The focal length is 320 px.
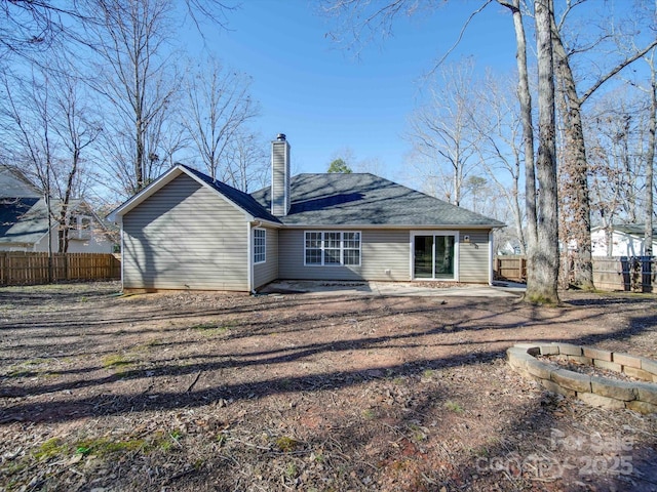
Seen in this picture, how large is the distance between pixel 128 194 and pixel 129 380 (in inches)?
674

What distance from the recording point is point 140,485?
2.04 metres

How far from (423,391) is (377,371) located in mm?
666

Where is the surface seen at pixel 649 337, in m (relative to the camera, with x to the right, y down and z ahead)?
(5.19, 1.49, 5.16)

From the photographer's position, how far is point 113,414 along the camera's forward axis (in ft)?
9.52

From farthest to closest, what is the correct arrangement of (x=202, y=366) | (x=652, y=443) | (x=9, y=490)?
(x=202, y=366) > (x=652, y=443) > (x=9, y=490)

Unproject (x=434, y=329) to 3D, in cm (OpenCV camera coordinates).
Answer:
(190, 150, 571)

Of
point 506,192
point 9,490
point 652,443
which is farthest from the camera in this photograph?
point 506,192

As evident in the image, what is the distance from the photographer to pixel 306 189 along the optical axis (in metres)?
14.9

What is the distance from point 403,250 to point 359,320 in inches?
238

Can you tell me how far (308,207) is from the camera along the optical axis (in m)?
13.1

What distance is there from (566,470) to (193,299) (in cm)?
852

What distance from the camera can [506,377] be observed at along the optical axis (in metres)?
3.70

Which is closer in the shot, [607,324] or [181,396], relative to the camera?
[181,396]

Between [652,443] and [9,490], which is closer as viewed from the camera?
[9,490]

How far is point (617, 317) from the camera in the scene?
21.6ft

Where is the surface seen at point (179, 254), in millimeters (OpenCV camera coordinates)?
(-4577, 267, 9766)

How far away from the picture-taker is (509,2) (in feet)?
27.9

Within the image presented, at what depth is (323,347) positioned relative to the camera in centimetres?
477

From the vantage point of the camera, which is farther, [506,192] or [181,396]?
[506,192]

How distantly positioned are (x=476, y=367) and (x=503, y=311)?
12.2ft

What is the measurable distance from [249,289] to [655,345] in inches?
339

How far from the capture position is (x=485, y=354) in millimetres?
4469
